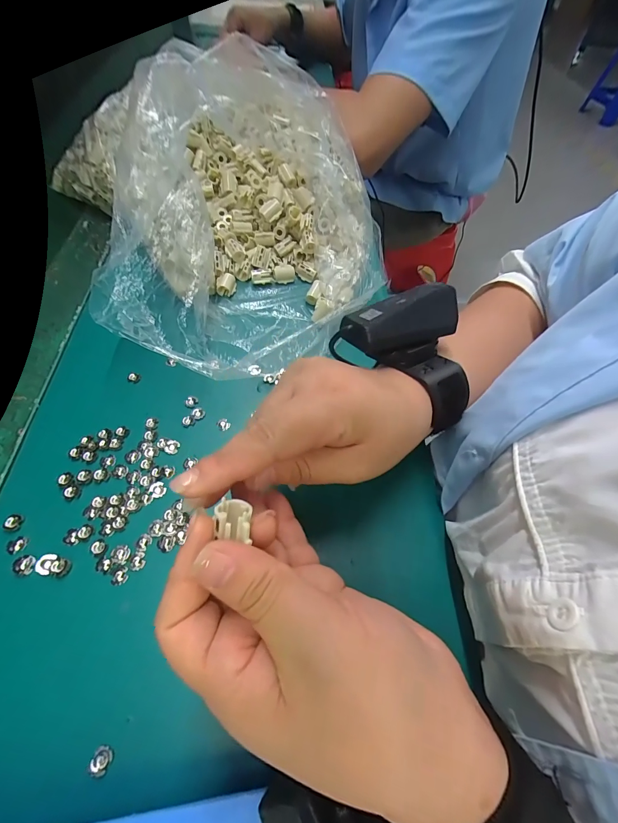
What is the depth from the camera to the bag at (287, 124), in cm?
32.0
